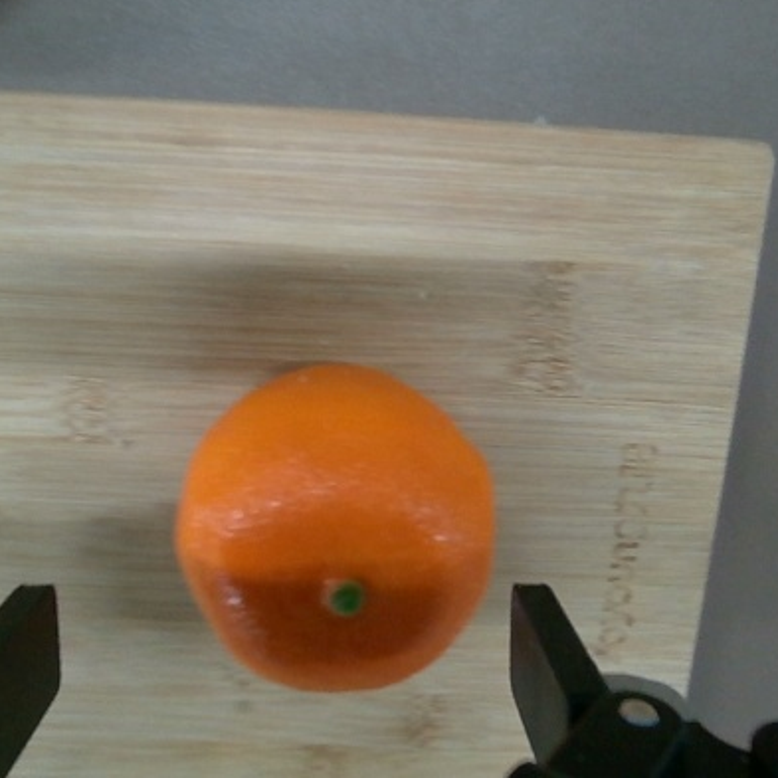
Prompt: How far does the cutting board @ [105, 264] sit to either side of the jaws?
A. right: 5 centimetres
B. left: 5 centimetres
Response: B. left: 5 centimetres

Prompt: What planar move lines the claw up with the orange @ [335, 531], no forward motion? (in cm) No need to be exact.
Response: Right: 1 centimetre and up: 2 centimetres.

Prompt: Approach-axis distance from fingertips to the cutting board, please.
A. 7 centimetres
B. 4 centimetres
Response: B. 4 centimetres

Prompt: Up or down, and how much, to bring the fingers in line with the cutting board in the wrist camera picture?
A. down: 7 centimetres
B. up: 7 centimetres
Response: B. up: 7 centimetres

